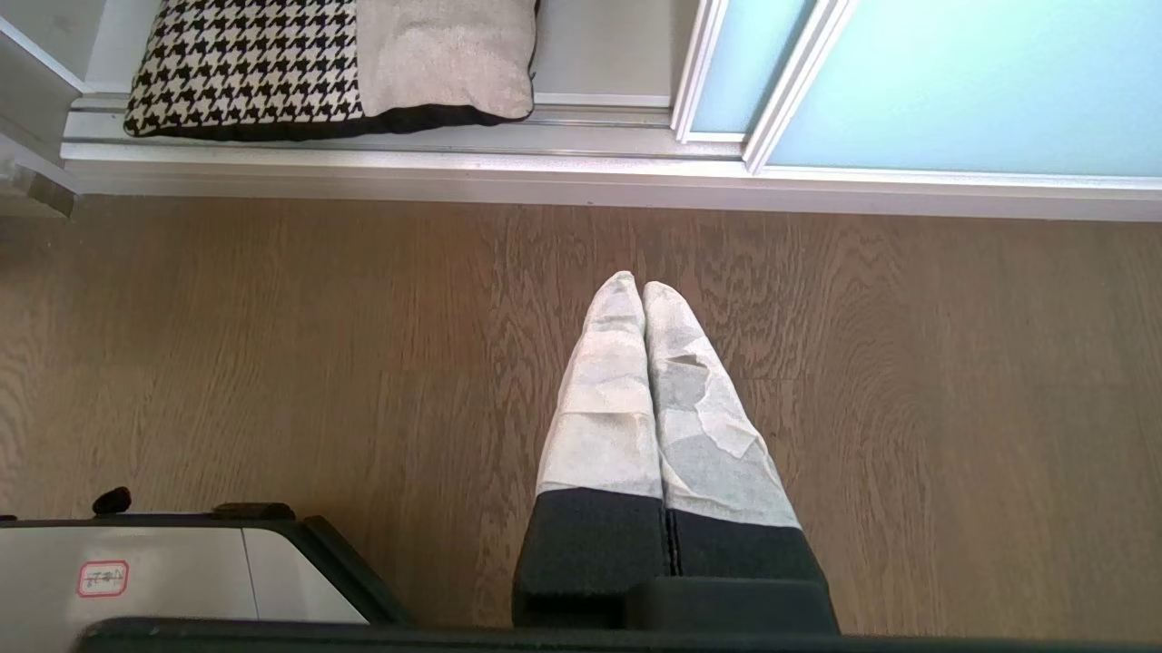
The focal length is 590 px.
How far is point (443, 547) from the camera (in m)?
0.647
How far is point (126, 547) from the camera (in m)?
0.399
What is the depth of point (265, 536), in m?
0.406
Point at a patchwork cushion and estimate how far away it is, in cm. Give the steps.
Pixel: (327, 63)
Edges: (136, 70), (531, 70)
Apparent size = 531 - 136 = 395 px
Actual size ~ 39.6 cm
Depth = focal length * actual size / apparent size = 590 * 39.6 / 395 = 59.1 cm
